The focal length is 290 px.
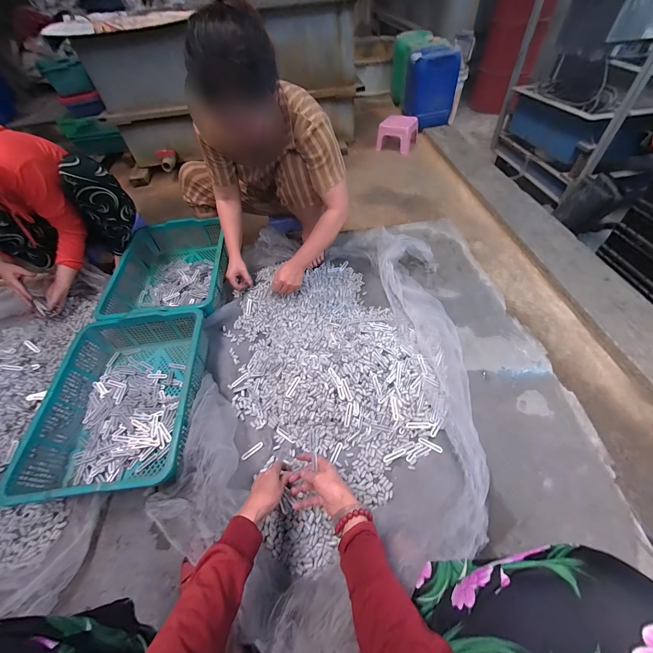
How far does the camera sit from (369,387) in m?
0.75

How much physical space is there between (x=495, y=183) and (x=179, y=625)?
2.11 metres

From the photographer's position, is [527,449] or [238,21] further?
[527,449]

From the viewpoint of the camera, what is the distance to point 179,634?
0.34 meters

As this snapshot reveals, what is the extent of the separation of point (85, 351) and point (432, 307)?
1.09 m

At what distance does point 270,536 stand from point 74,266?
45.13 inches

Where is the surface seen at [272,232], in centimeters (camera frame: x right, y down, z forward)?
(-23.5, -40.9, 124.9)

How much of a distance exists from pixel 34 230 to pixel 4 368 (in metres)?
0.55

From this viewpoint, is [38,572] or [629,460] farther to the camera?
[629,460]

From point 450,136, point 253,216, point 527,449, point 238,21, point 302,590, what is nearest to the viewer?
point 302,590

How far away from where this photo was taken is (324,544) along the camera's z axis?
59.2cm

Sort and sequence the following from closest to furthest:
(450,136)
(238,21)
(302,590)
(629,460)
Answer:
1. (302,590)
2. (238,21)
3. (629,460)
4. (450,136)

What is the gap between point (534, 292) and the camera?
118.0 centimetres

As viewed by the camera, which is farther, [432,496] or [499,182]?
[499,182]

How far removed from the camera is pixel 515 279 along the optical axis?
1.24 m

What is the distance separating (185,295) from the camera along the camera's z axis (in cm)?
106.6

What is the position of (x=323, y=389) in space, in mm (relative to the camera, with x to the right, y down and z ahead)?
(-7, 162, 738)

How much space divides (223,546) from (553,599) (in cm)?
40.1

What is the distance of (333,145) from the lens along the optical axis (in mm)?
819

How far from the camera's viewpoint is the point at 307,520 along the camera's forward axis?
1.974 ft

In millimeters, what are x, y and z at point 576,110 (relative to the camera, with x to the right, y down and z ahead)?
(1371, -1184, 1584)

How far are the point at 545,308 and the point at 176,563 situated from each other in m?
1.40

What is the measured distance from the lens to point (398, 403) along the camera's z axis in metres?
0.74
